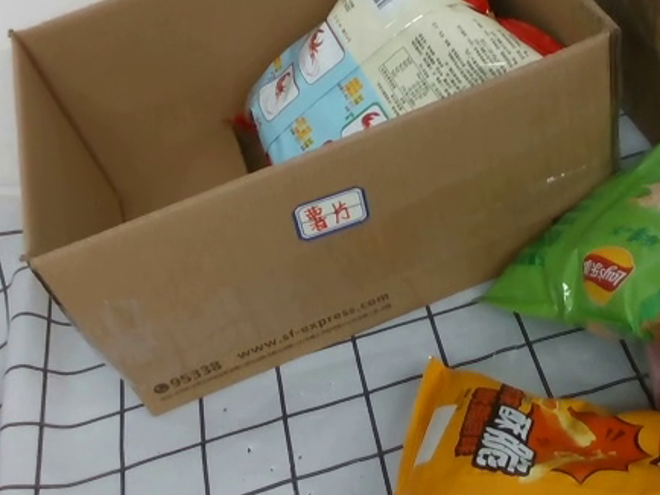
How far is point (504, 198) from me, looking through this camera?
50.7cm.

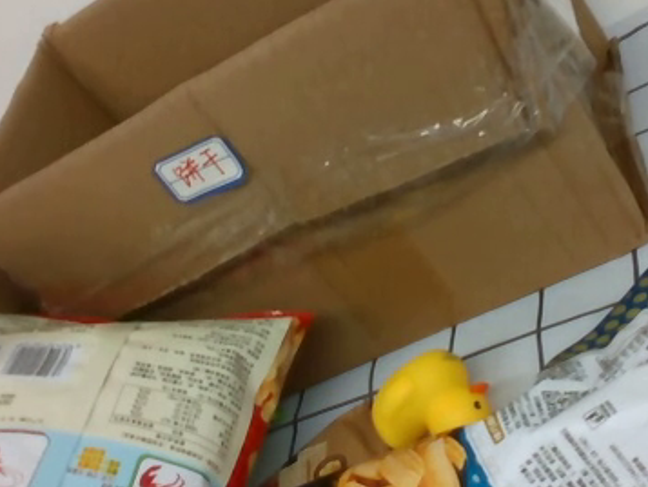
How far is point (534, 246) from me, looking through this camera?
51.3cm.

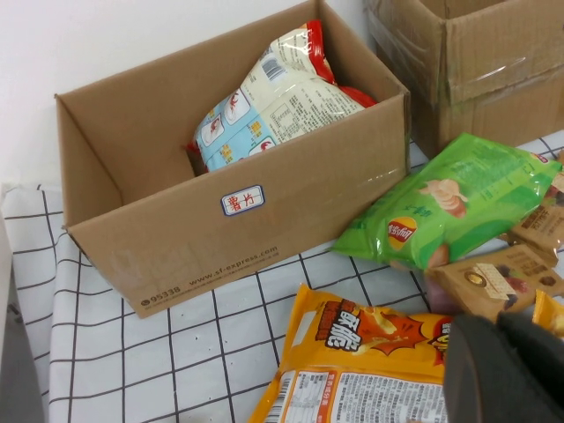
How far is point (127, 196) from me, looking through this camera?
68.3cm.

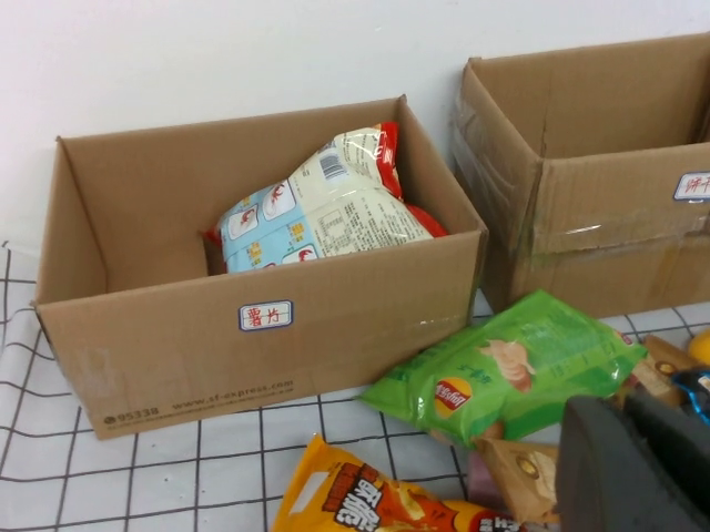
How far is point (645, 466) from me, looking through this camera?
8.6cm.

